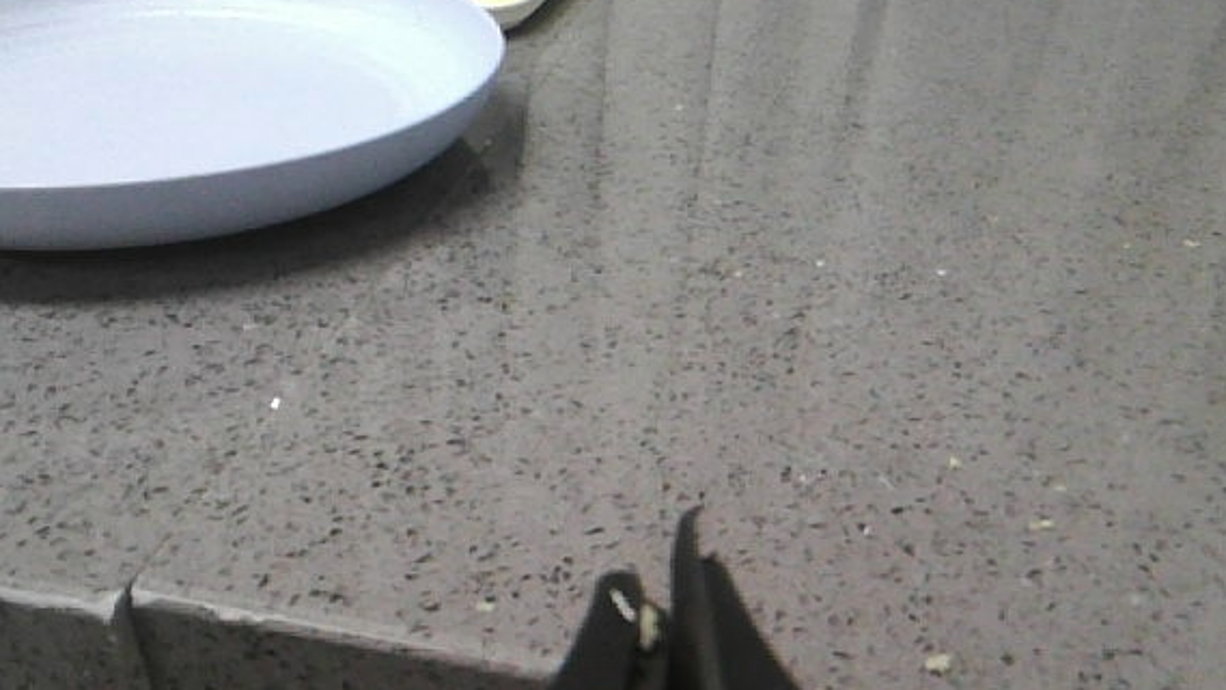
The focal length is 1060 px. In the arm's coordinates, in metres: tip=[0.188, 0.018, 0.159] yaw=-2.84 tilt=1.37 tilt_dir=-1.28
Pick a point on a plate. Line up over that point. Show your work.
Plate: at (162, 93)
Spot straight below the gripper: below the image
Error right in the image ≈ -0.167 m
Error up in the image ≈ 0.276 m
Image right, in the arm's axes = (cos(yaw), sin(yaw)) = (cos(-2.84), sin(-2.84)) = (-0.955, -0.297)
Image up, in the arm's axes = (-sin(yaw), cos(yaw)) = (0.297, -0.955)
Move = error right × image right + error up × image up = -0.167 × (-0.955, -0.297) + 0.276 × (0.297, -0.955) = (0.241, -0.214) m
Goal = tip + move = (0.188, 0.018) + (0.241, -0.214) = (0.429, -0.196) m
Length of the move = √(0.241² + (-0.214)²) = 0.322 m
Already lined up (within 0.02 m)? 0.322 ≥ 0.02, so no
